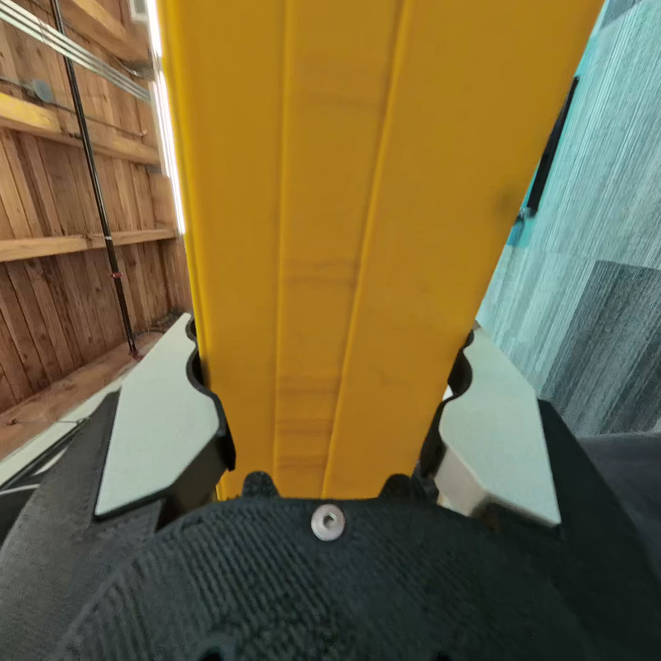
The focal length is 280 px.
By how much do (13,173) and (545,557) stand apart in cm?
328.3

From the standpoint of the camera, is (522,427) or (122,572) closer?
(122,572)

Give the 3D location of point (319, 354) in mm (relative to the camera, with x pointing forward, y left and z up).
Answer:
(99, 4, -9)

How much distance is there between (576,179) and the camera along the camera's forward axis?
4.176 ft

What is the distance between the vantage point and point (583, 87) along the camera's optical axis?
1.278 meters

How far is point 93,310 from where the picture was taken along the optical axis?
277.6cm

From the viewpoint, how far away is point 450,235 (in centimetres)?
8.3

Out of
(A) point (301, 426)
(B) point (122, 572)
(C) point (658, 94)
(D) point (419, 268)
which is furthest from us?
(C) point (658, 94)

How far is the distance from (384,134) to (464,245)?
3.9 cm

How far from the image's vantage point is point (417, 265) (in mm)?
86

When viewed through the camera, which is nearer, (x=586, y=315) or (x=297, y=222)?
(x=297, y=222)

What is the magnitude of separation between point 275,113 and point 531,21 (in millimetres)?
60

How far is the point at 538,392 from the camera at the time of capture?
140.5cm

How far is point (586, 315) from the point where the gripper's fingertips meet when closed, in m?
1.489

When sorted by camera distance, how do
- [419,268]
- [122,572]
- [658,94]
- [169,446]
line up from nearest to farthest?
[122,572]
[169,446]
[419,268]
[658,94]

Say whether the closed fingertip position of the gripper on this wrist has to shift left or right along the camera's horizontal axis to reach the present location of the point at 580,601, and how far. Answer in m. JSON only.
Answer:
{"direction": "right", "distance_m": 0.040}

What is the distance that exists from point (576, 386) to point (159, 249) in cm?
437.5

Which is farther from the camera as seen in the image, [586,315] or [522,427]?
[586,315]

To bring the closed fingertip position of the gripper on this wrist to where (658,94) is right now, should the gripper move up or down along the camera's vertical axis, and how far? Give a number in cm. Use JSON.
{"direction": "up", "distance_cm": 79.8}

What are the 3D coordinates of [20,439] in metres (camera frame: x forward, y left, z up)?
(1.888, 2.111, -0.740)

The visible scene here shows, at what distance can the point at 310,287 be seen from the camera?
0.286 ft

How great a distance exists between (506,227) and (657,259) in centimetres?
135.1

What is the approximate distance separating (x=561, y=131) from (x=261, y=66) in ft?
6.545

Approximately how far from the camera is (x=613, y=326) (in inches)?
41.52

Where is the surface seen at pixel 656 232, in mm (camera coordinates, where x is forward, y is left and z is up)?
(931, -1094, 328)

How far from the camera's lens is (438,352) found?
0.104m

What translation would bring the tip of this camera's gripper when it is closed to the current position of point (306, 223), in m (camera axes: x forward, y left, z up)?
(-0.075, 0.007, 0.016)
